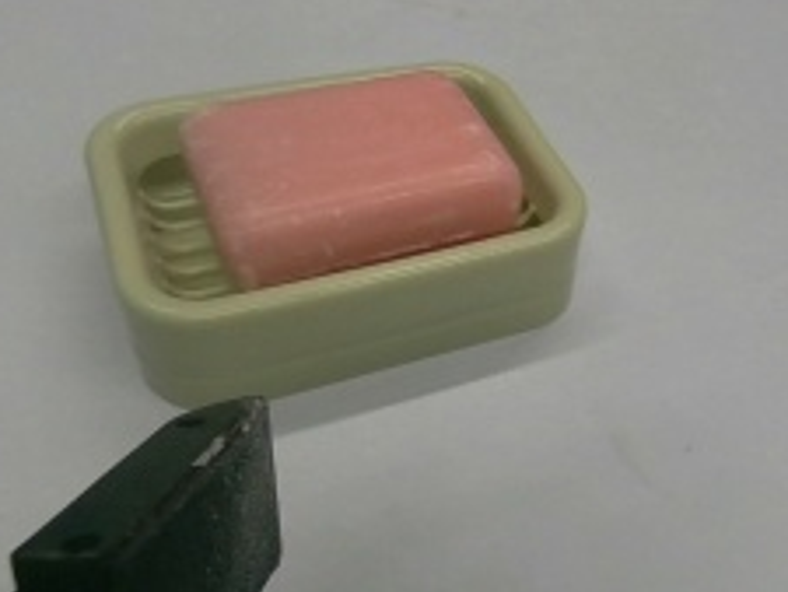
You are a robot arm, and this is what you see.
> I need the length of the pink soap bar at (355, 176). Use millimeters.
73
